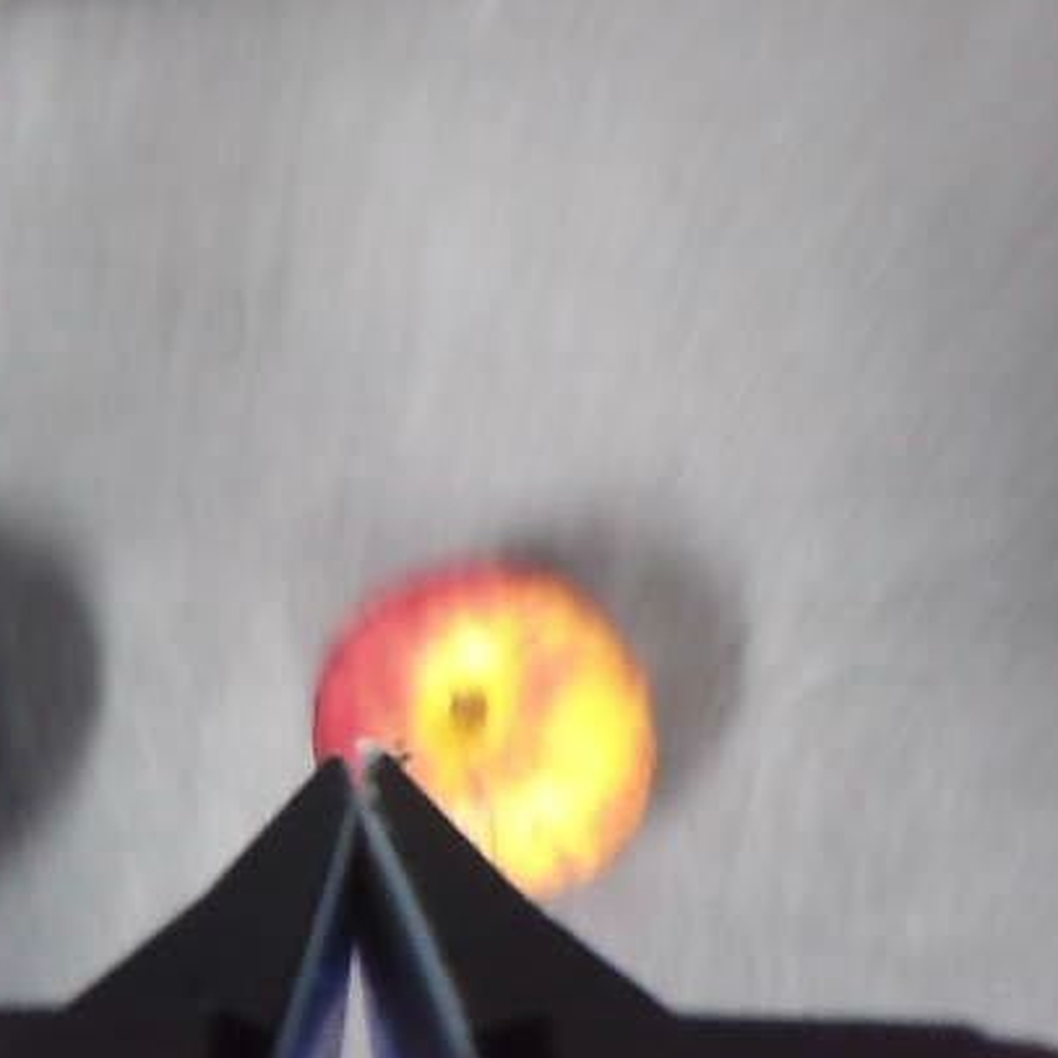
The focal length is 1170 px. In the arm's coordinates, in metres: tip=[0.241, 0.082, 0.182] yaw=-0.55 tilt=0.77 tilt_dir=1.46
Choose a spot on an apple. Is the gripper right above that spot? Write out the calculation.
Apple: pixel (486, 671)
Spot straight below the gripper: (582, 851)
Error right in the image ≈ -0.017 m
Error up in the image ≈ 0.037 m
Image right, in the arm's axes = (cos(yaw), sin(yaw)) = (cos(-0.55), sin(-0.55)) = (0.853, -0.523)
Image up, in the arm's axes = (-sin(yaw), cos(yaw)) = (0.523, 0.853)
Move = error right * image right + error up * image up = -0.017 * (0.853, -0.523) + 0.037 * (0.523, 0.853) = (0.005, 0.040) m
Target = tip + move = (0.241, 0.082) + (0.005, 0.040) = (0.246, 0.122) m
Length of the move = sqrt(0.005^2 + 0.040^2) = 0.040 m
Lined up (within 0.02 m)? 0.040 >= 0.02, so no
